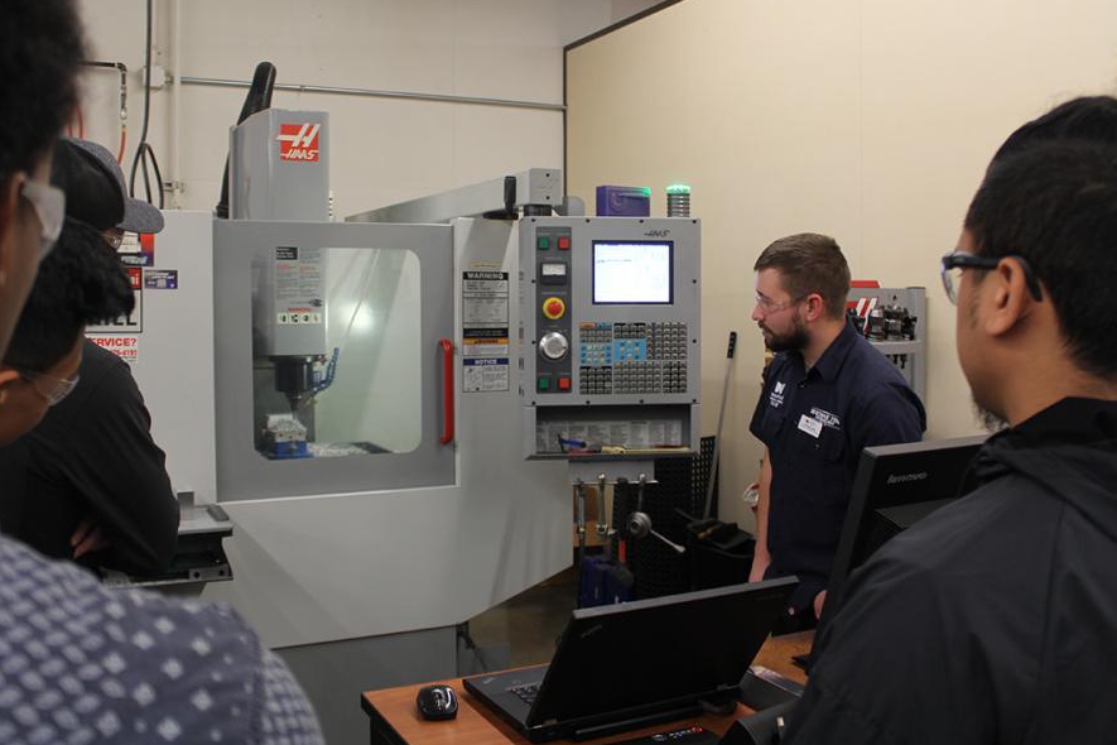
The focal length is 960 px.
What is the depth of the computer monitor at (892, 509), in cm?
124.9
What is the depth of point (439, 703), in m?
1.629
